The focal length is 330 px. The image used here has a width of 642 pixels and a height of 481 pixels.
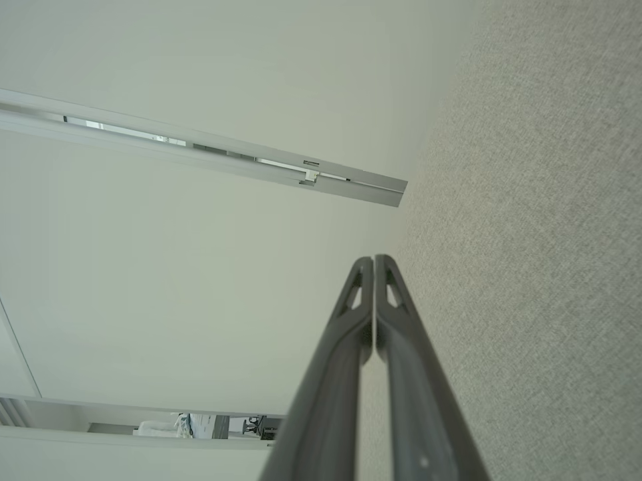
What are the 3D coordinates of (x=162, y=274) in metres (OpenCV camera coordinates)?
(-0.420, 0.093, 0.942)

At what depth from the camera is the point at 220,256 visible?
0.913 meters

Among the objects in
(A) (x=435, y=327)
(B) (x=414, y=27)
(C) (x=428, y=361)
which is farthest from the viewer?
(B) (x=414, y=27)

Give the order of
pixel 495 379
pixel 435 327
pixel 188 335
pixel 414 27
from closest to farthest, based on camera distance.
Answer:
pixel 495 379
pixel 435 327
pixel 414 27
pixel 188 335

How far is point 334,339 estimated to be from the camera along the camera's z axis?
0.075m

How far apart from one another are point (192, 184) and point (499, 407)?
2.515 feet

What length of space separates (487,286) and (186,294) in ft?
3.013

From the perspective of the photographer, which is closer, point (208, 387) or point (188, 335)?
point (188, 335)

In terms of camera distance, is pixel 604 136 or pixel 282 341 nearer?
pixel 604 136

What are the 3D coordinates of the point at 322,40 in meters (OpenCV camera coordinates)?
(0.003, -0.381, 0.628)

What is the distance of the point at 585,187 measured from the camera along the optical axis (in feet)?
0.494

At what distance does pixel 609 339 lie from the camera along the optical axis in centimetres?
12.9

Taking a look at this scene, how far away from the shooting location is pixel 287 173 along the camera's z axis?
0.783 meters

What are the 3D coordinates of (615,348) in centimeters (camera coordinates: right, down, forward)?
(12.7, 4.7, 12.6)

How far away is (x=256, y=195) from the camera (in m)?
0.814

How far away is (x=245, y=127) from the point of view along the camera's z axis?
730 mm

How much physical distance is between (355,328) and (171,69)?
29.66 inches

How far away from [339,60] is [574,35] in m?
0.538

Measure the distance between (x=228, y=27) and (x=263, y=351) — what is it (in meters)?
0.916

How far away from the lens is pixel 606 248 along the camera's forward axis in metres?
0.135

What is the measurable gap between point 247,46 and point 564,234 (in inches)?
26.05

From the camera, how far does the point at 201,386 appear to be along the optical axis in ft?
3.995
